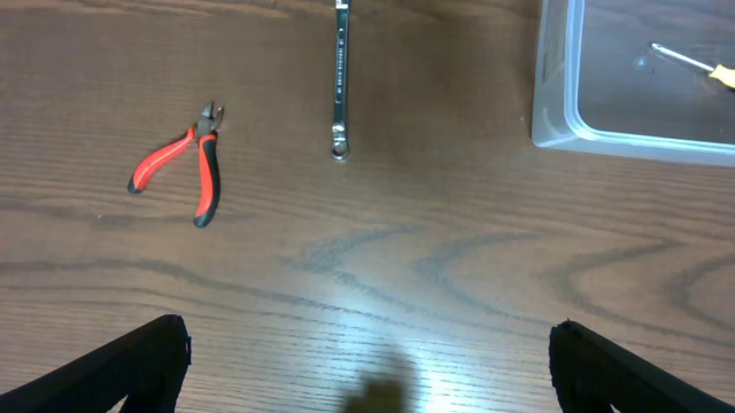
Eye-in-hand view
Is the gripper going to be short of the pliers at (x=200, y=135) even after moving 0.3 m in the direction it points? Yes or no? No.
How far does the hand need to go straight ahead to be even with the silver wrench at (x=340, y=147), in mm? 245
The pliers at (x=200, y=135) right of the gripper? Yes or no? No.
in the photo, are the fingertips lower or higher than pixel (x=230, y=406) Higher.
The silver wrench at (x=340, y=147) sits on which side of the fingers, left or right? left
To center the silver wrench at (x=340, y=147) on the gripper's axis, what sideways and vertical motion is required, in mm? 26 to the left / 24 down
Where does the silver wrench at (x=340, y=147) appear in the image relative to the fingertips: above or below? Above.
